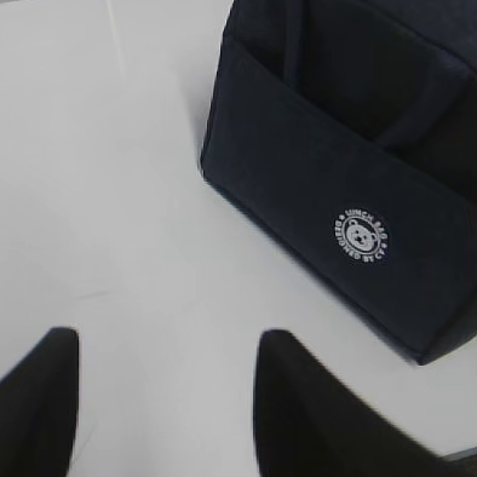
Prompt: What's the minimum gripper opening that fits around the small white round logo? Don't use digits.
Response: thirty-three millimetres

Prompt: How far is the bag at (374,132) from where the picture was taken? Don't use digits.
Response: three hundred nineteen millimetres

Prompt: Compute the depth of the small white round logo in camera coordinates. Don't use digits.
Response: three hundred forty-nine millimetres

